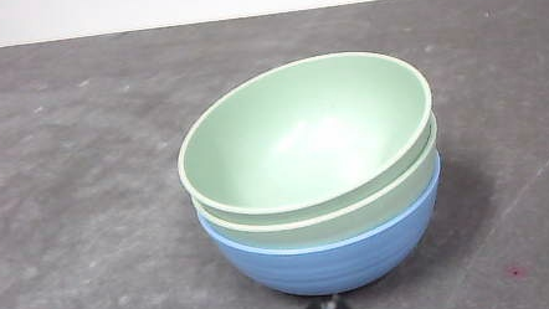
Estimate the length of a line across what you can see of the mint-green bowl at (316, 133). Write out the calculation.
True size ≈ 12.8 cm
Edges: (182, 183), (430, 94)
Apparent size = √((430 - 182)² + (183 - 94)²) = 263 px
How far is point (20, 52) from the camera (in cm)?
86.7
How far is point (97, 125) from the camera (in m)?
0.570
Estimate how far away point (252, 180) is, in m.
0.350
